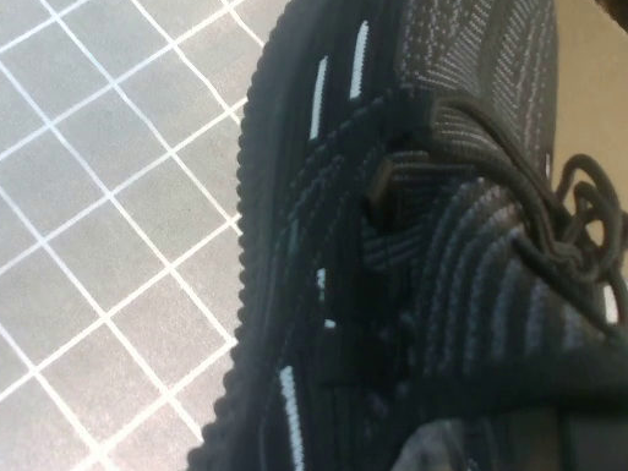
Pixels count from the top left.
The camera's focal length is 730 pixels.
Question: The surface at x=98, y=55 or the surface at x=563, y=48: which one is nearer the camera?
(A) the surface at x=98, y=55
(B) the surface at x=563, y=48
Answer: (B)

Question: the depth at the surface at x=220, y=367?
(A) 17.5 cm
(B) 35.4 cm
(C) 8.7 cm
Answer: (B)

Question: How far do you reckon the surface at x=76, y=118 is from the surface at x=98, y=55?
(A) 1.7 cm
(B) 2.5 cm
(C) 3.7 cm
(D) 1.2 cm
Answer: (C)

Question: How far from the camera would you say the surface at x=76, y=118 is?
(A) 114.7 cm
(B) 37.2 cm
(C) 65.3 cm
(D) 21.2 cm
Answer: (B)

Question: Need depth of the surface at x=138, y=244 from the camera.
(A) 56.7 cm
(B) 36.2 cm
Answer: (B)

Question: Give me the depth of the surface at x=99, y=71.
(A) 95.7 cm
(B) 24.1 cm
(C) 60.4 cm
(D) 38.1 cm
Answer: (D)

